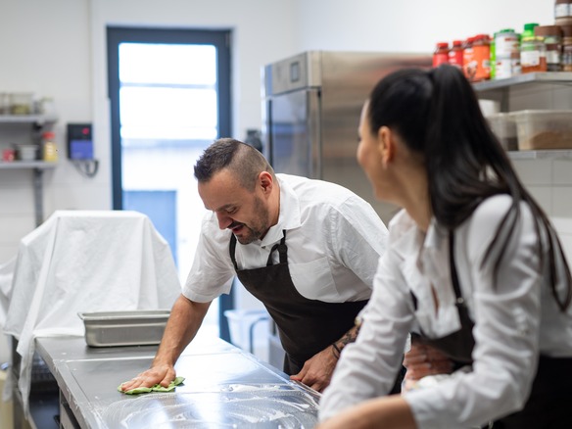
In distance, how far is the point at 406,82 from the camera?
3.66 ft

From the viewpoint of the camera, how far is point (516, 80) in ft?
9.61

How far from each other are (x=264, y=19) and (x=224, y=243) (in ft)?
12.0

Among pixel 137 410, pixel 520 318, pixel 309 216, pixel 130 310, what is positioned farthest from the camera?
pixel 130 310

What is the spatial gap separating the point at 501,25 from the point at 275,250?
195cm

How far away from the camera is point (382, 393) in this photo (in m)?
1.21

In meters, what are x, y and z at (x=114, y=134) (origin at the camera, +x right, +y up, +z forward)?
(-1.18, 0.55, 5.46)

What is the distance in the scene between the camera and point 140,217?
10.3 ft

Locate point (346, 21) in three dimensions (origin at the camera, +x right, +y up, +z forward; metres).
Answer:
(0.38, 1.21, 5.04)

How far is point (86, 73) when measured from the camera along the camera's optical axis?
5318 millimetres

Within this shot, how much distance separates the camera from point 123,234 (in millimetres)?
3121

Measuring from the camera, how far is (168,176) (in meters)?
5.59

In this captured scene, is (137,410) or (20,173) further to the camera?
(20,173)

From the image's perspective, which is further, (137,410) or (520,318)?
(137,410)

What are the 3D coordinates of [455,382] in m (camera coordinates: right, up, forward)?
(0.21, -0.21, 1.02)

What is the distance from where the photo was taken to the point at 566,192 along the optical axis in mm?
3187

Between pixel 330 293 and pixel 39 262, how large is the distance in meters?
1.37

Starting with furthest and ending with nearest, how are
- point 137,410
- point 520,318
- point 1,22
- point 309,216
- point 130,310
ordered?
point 1,22 → point 130,310 → point 309,216 → point 137,410 → point 520,318

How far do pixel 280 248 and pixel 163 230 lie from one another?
3524mm

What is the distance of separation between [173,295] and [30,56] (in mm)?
2730

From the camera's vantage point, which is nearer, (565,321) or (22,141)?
(565,321)

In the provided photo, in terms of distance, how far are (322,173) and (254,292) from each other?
71.1 inches

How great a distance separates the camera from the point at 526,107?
3360 millimetres
